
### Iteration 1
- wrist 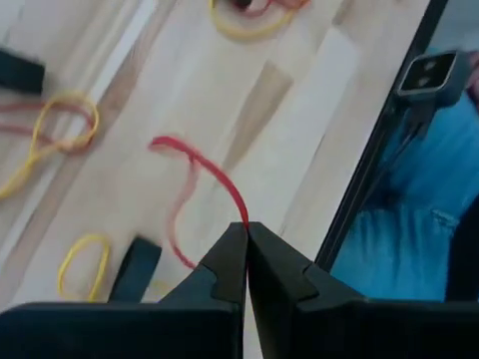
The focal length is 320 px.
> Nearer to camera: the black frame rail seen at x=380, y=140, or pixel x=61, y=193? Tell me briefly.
Looks like pixel x=61, y=193.

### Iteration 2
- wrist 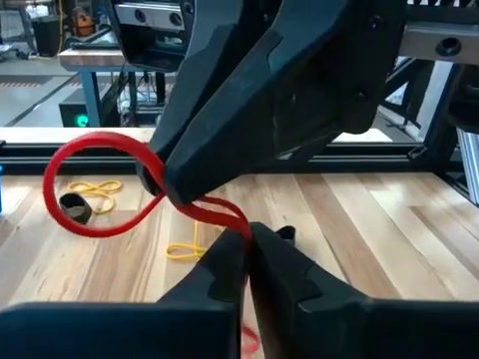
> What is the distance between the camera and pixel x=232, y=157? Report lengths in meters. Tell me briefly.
0.083 m from the camera.
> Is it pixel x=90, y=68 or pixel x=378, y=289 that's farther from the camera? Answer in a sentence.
It would be pixel x=90, y=68.
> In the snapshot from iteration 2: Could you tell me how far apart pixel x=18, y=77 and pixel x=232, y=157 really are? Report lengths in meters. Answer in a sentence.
It comes to 4.930 m.
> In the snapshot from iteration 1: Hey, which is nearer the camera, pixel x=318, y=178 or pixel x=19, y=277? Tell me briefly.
Looks like pixel x=19, y=277.
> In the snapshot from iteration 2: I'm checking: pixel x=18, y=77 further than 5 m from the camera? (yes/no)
no
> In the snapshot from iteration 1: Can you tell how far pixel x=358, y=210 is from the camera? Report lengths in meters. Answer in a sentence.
Pixel x=358, y=210 sits about 0.322 m away.
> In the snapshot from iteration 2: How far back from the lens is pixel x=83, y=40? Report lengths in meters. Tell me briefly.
Close to 1.525 m.
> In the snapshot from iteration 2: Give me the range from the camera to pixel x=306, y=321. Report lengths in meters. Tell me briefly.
Depth: 0.055 m.
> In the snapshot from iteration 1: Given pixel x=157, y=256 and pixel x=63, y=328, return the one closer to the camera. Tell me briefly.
Pixel x=63, y=328, it seems.
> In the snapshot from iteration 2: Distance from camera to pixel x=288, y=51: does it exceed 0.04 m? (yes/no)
yes
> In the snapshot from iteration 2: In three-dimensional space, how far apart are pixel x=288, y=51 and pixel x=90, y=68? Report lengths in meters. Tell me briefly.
~1.495 m
